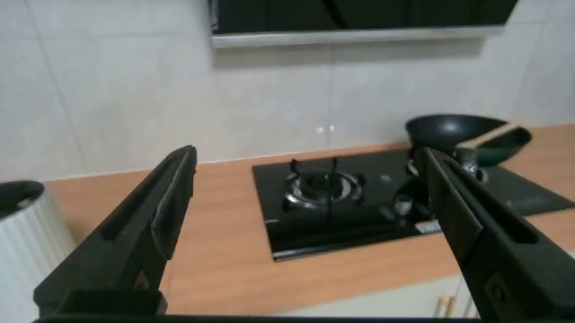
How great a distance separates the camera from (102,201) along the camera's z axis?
732mm

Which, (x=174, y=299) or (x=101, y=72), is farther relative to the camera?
(x=101, y=72)

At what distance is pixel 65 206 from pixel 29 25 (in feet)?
1.328

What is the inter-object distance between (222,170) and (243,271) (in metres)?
0.313

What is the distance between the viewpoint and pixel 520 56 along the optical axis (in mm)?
866

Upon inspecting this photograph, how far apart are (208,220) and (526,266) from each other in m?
0.640

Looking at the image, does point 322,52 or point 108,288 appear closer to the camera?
point 108,288

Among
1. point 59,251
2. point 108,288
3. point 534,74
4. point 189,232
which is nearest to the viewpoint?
point 108,288

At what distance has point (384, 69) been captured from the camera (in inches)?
31.08

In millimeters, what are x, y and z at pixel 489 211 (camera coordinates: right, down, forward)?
(59, 15, 85)

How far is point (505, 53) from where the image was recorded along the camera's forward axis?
2.787 feet

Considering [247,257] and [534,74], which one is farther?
[534,74]

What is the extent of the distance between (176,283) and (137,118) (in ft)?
1.391

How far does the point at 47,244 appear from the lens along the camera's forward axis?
437mm

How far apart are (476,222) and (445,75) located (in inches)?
35.42

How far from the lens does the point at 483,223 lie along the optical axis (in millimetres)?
80

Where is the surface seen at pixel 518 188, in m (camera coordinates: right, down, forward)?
(0.511, 0.064, 0.639)

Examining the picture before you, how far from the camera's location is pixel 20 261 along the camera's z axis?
0.409m

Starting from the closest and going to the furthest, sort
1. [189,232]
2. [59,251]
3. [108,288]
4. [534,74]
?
[108,288]
[59,251]
[189,232]
[534,74]

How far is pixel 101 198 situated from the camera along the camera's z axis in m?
0.744

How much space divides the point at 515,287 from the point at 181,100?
74.8 cm

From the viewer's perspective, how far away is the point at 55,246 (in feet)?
1.469

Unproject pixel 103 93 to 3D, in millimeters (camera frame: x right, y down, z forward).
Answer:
(-425, -155, 689)
